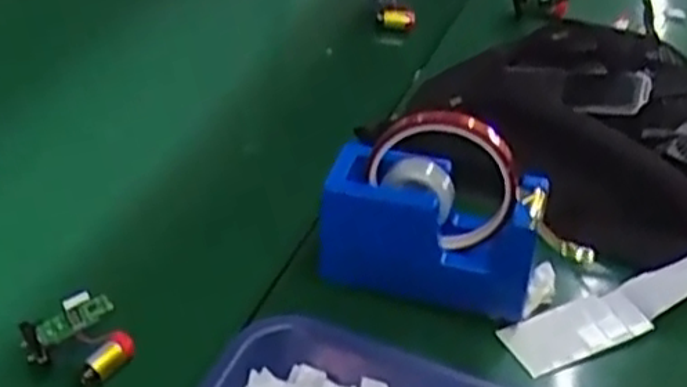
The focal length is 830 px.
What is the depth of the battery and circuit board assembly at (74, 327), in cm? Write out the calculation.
Opposite edges: (25, 356), (114, 309)
True span ≈ 5.7 cm
Span in pixels = √((114 - 25)² + (356 - 309)²) = 101 px
Distance from the camera = focal length × true span / span in pixels = 830 × 5.7 / 101 = 46.8 cm
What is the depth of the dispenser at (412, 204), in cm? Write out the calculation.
Opposite edges: (323, 184), (536, 233)
True span ≈ 13.3 cm
Span in pixels = √((536 - 323)² + (233 - 184)²) = 219 px
Distance from the camera = focal length × true span / span in pixels = 830 × 13.3 / 219 = 50.4 cm
